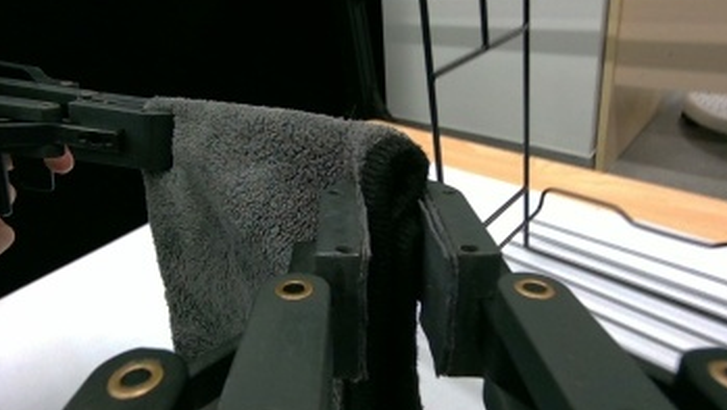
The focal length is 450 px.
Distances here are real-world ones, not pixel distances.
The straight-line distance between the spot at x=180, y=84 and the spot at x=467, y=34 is 97.8 centimeters.
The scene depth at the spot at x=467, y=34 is 157.0 centimeters.
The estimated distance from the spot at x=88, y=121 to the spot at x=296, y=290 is 14.9 centimeters.
